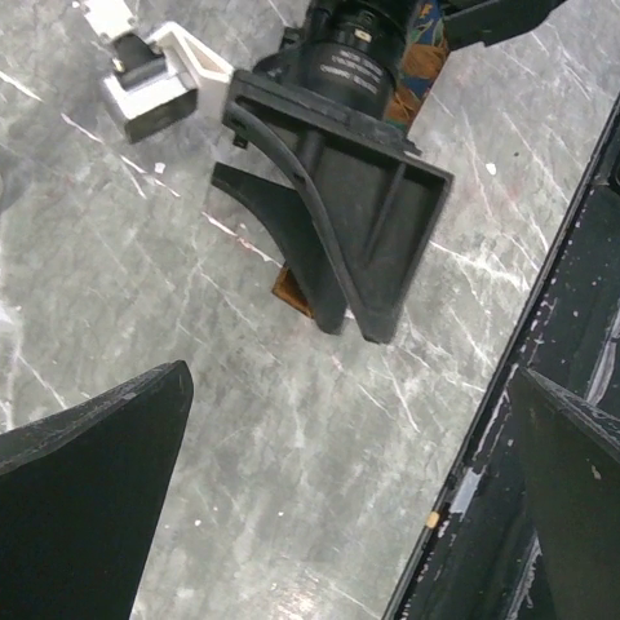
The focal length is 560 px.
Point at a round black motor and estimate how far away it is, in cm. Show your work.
Location: (355, 44)
Edges: (307, 32), (401, 60)
Span in pixels = sqrt((401 - 307)^2 + (60 - 32)^2) = 98 px
Actual span ≈ 4.9 cm
Distance = focal length * actual span / span in pixels = 560 * 4.9 / 98 = 28.0 cm
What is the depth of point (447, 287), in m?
0.392
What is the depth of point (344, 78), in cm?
26.7
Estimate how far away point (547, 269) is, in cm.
43.9
